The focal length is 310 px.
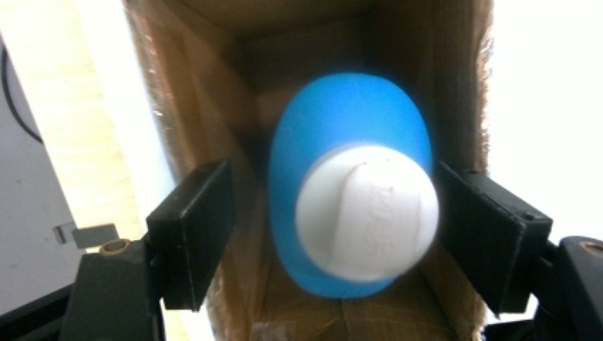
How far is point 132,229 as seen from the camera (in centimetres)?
28.9

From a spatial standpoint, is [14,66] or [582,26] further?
[14,66]

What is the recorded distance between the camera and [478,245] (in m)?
0.076

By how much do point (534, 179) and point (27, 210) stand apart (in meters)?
1.174

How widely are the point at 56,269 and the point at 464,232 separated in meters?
1.192

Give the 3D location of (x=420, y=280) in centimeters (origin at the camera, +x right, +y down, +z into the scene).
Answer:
(5.8, 5.3, 14.8)

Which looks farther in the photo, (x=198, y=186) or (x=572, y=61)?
(x=572, y=61)

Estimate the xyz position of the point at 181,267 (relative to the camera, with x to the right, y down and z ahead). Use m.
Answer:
(-0.026, 0.021, 0.067)

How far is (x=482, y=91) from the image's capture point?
0.091m

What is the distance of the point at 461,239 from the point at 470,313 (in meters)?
0.032

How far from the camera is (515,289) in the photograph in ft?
0.226

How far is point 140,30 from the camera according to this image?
0.084 meters

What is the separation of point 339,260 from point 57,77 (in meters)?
0.296

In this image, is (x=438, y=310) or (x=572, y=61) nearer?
(x=438, y=310)

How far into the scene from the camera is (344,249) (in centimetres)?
7.4

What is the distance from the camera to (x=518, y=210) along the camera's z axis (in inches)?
2.66

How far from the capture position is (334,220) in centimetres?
7.4
